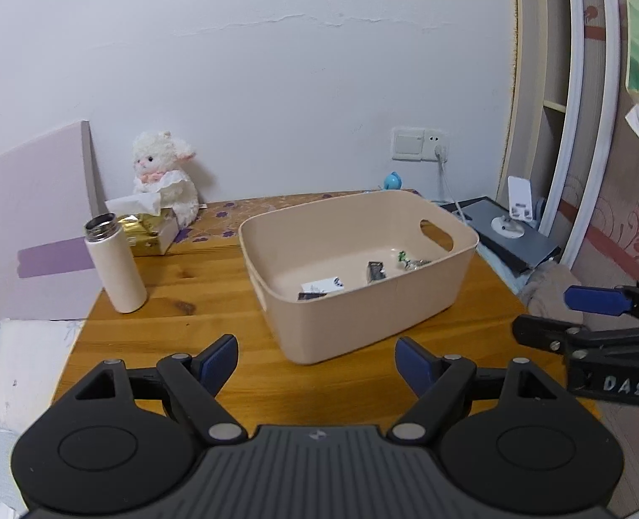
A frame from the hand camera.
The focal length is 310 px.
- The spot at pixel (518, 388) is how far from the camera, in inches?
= 2.8
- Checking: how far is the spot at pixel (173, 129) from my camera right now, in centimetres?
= 64.6
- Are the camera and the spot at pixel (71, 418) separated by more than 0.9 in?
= Yes
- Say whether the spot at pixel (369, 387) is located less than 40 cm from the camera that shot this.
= Yes
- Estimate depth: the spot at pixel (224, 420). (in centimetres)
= 6.3
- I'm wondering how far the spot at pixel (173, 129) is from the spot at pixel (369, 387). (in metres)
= 0.687
